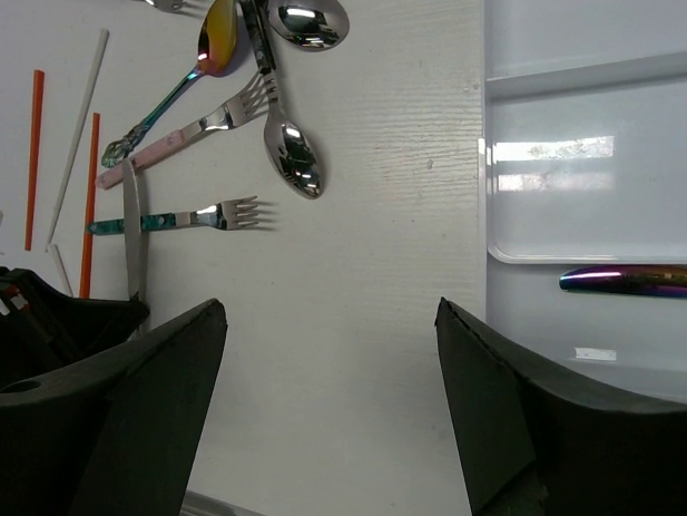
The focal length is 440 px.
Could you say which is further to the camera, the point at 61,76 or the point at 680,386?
the point at 61,76

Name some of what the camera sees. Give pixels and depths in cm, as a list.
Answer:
- white tray (594, 110): 24.8 cm

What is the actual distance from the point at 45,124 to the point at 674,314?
56.5 centimetres

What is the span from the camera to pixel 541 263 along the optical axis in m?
0.265

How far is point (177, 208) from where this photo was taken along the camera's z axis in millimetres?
385

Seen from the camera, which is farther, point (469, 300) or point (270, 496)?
point (270, 496)

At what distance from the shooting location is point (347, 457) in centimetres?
32.8

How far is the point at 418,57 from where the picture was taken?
0.956ft

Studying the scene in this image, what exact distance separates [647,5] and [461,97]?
10.7 centimetres

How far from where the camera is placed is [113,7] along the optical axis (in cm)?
40.3

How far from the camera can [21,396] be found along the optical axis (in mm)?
67

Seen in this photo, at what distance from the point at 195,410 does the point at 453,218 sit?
8.37 inches

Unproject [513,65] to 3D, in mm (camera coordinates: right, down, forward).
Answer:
(104, -118, 265)

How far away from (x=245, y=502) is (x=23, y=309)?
0.232 m

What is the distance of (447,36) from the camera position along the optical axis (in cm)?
28.3

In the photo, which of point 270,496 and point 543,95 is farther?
point 270,496

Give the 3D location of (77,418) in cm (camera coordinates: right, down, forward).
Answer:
(-4.2, 2.5, 6.9)

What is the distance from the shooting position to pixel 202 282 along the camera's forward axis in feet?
1.238
